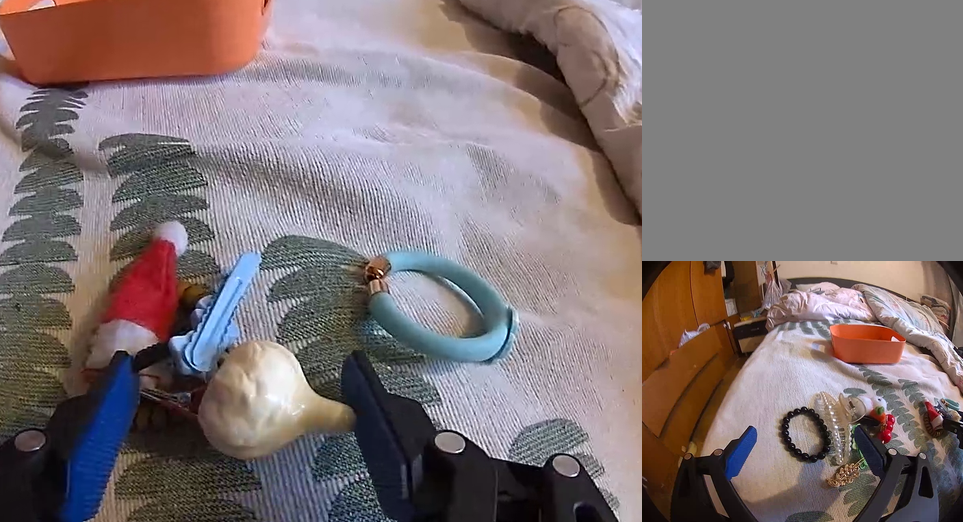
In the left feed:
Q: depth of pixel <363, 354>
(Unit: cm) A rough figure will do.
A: approx. 11 centimeters
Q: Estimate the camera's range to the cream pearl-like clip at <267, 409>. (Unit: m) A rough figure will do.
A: approx. 0.10 meters
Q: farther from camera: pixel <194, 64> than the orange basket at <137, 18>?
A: yes
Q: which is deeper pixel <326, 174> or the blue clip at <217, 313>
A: pixel <326, 174>
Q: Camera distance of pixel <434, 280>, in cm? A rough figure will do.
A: approx. 17 centimeters
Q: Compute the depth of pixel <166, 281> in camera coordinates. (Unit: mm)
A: approx. 134 millimeters
